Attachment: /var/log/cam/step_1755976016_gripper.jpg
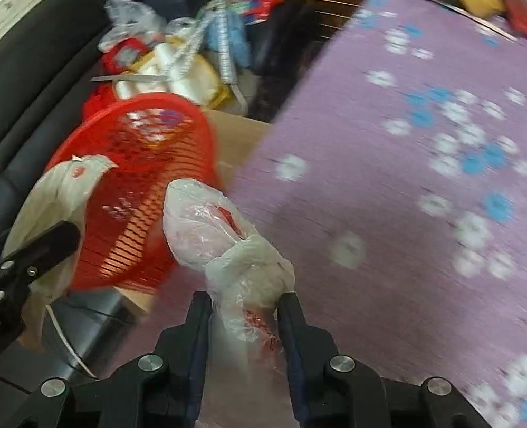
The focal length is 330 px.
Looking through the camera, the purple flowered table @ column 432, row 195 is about 21.9 cm away.
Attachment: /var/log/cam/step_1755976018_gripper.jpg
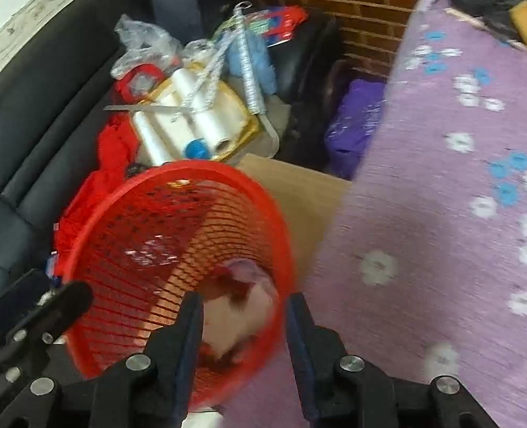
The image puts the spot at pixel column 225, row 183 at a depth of 26.1 cm.
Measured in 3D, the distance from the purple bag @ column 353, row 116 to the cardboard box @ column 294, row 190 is 59.8 cm.
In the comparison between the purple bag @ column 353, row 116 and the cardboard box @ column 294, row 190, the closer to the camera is the cardboard box.
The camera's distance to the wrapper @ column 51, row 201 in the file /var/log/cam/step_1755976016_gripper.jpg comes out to 16.1 cm.
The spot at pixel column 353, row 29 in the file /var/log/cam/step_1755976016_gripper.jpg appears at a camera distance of 33.0 cm.
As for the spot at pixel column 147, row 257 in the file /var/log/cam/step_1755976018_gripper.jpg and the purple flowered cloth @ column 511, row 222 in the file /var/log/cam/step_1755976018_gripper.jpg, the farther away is the spot at pixel column 147, row 257 in the file /var/log/cam/step_1755976018_gripper.jpg.
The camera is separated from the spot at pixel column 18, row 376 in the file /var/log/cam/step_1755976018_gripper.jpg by 8.0 cm.
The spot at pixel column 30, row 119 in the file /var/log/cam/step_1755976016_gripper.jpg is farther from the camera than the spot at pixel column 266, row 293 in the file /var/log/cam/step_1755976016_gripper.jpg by 69.2 cm.
